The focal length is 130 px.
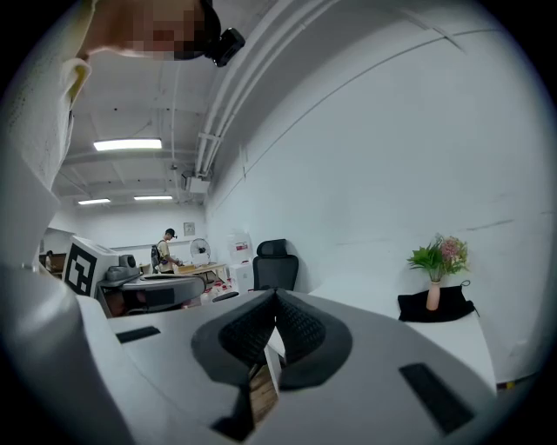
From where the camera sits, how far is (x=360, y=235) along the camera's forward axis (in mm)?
683

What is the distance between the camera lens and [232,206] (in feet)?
7.439

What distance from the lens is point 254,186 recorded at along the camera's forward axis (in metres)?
1.603

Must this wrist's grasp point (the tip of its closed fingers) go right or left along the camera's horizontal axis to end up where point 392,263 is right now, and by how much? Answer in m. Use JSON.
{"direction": "right", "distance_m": 0.598}

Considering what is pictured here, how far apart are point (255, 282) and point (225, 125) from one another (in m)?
1.977

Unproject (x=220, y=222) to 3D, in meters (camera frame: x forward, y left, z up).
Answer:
(3.024, 1.394, 0.035)

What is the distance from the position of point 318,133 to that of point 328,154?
7.97 inches

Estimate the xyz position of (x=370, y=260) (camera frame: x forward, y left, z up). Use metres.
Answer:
(0.639, -0.516, -0.202)

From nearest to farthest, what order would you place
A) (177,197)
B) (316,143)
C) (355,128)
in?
(355,128) < (316,143) < (177,197)

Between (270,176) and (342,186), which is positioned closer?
(342,186)

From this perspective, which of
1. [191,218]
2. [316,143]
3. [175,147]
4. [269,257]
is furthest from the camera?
[191,218]

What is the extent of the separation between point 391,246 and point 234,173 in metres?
2.328

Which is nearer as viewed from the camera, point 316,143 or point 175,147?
point 316,143

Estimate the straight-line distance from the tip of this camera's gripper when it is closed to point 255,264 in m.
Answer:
1.246

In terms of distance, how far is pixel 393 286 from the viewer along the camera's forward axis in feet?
1.723

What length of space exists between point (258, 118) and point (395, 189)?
1.832 meters

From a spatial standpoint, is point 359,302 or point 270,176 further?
point 270,176

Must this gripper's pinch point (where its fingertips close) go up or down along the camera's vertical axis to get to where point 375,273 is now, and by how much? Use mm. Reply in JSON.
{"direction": "down", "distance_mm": 220}

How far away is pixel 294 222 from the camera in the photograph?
3.599ft

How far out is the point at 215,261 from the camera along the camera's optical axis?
3.897 meters

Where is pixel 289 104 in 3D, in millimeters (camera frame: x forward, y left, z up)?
(1042, -110, 1197)

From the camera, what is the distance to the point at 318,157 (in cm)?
86.5

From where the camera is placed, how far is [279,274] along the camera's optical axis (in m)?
1.089

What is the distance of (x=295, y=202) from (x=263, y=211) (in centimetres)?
50.6

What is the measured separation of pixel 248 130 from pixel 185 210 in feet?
14.732

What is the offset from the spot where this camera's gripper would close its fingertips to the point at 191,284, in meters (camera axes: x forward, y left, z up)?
(0.023, 0.095, -0.018)

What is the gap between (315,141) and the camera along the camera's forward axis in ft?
2.865
